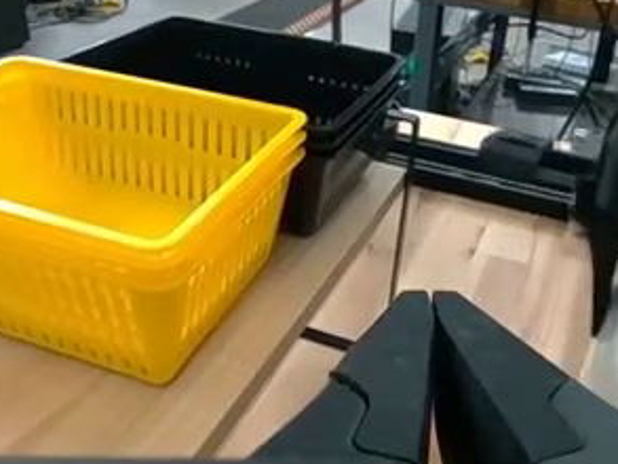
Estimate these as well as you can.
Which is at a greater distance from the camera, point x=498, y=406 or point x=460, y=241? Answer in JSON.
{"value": "point x=460, y=241"}
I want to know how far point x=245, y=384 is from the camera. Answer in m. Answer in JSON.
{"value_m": 0.261}
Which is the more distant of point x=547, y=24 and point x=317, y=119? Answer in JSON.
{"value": "point x=547, y=24"}
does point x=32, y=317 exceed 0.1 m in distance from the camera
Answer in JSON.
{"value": true}
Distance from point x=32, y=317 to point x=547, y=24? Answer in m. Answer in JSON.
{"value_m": 1.565}
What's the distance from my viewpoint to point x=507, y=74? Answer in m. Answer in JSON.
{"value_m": 2.624}
